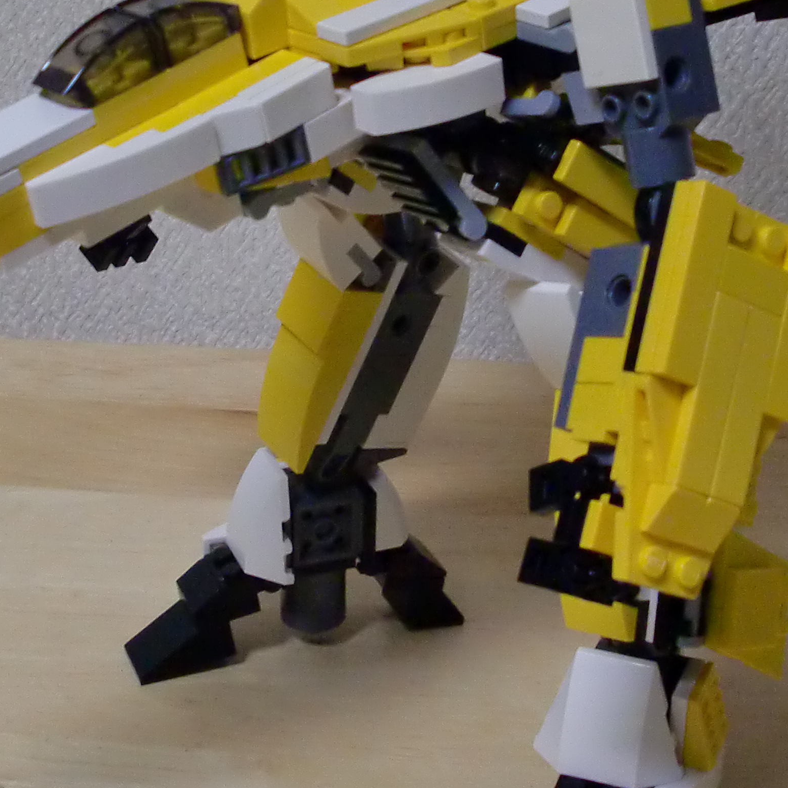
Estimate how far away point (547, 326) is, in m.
0.41
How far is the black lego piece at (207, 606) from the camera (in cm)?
53.0
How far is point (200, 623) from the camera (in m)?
0.52
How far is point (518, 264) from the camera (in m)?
0.40
